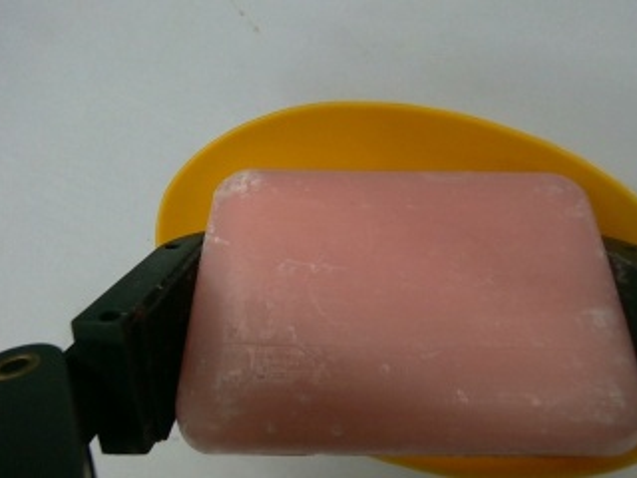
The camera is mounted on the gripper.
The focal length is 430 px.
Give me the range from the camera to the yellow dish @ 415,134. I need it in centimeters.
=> 10.6 centimeters
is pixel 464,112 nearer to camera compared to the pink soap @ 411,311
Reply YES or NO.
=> NO
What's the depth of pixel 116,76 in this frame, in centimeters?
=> 22.2 centimeters
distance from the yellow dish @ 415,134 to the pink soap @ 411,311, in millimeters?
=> 52 millimeters
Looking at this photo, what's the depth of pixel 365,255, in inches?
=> 3.0 inches
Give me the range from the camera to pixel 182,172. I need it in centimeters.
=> 12.1 centimeters
